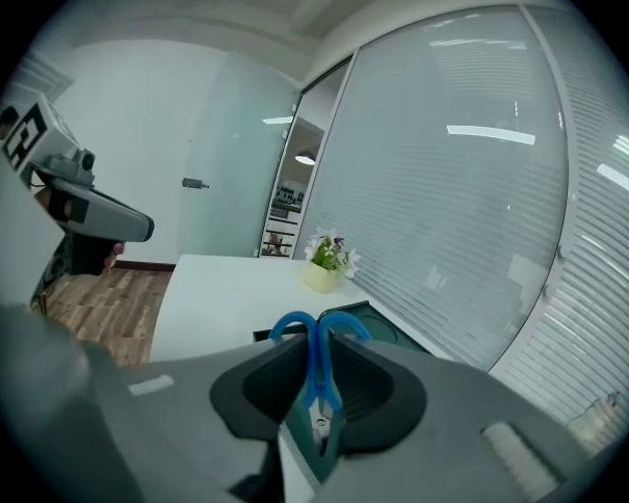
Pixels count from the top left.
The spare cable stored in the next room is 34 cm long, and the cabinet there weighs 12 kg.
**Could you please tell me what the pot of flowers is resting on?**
The white table

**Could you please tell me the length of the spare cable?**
34 cm

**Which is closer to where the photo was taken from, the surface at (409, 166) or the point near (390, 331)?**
the point near (390, 331)

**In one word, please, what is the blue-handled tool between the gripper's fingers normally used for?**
Cutting

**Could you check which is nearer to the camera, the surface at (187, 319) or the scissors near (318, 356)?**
the scissors near (318, 356)

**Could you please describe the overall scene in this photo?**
A gripper is holding a pair of blue-handled scissors over a white table in a bright room. A pale pot of flowers stands on the table near a dark green tray-like object, beside a frosted glass partition. Another handheld device is visible on the left, above a wood-look floor.

